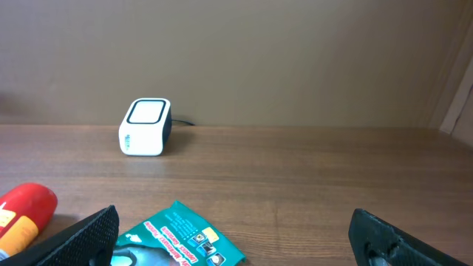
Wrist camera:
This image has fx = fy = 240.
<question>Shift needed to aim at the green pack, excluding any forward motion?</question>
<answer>7.0 centimetres left, 15.9 centimetres down</answer>
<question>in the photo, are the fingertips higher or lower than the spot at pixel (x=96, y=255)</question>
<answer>Higher</answer>
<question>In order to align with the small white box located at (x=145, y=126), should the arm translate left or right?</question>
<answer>Left</answer>
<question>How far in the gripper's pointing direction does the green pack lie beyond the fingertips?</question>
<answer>12.9 centimetres</answer>
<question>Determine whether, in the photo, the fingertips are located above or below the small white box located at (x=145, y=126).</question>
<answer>Below</answer>
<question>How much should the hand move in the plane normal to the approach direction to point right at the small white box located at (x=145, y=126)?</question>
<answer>18.3 centimetres left, 12.0 centimetres down</answer>
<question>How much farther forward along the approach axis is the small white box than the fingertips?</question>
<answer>37.2 centimetres</answer>
